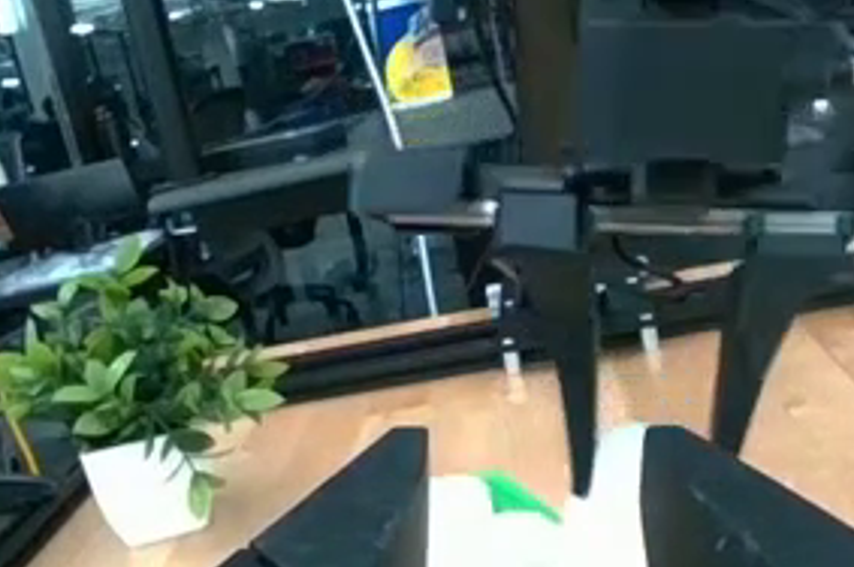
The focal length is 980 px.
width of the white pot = 6.4 centimetres
